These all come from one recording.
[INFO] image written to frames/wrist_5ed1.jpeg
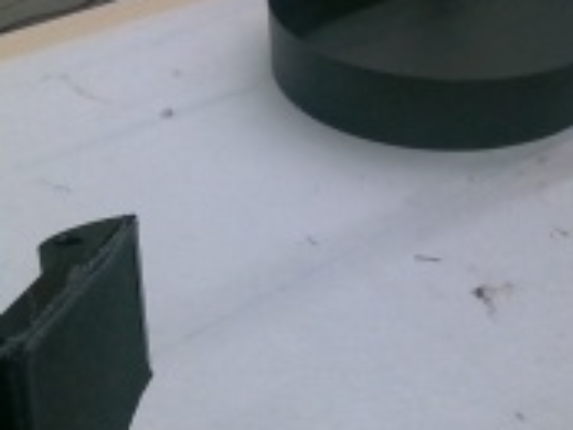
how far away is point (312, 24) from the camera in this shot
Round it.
35 centimeters.
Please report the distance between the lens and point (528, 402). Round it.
18 centimeters.
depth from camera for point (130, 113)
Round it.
31 centimeters.
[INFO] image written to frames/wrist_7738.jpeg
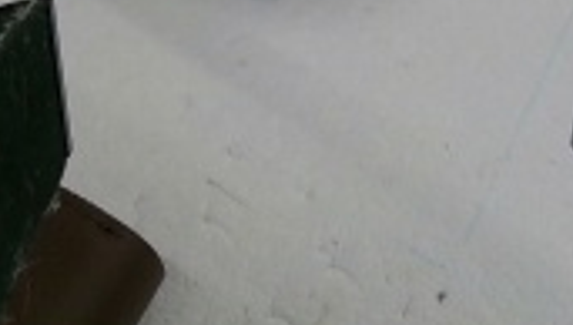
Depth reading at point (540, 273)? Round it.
19 centimeters.
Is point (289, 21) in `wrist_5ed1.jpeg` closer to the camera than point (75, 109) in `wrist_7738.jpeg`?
Nope.
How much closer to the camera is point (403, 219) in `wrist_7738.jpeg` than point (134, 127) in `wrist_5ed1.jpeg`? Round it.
10 centimeters.
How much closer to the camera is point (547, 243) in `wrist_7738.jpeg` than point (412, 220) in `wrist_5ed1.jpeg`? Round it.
5 centimeters.
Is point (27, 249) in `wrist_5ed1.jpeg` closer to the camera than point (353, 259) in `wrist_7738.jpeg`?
Nope.
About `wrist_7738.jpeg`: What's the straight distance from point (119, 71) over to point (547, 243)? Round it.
13 centimeters.
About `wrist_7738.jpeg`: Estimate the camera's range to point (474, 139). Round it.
21 centimeters.
